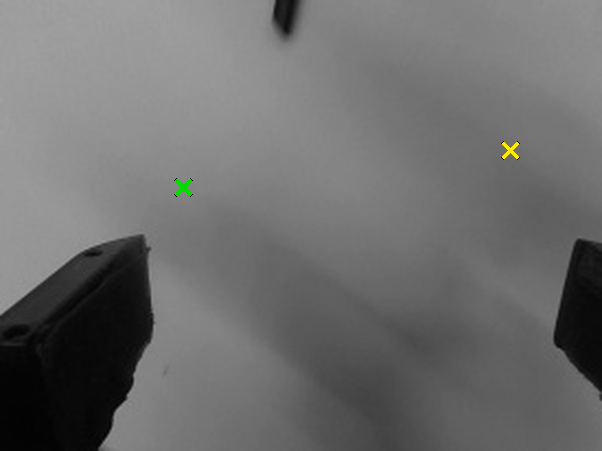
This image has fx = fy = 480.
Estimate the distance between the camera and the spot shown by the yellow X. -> 4.8 inches.
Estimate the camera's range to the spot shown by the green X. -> 5.1 inches.
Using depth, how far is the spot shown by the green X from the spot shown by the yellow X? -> 3.4 inches.
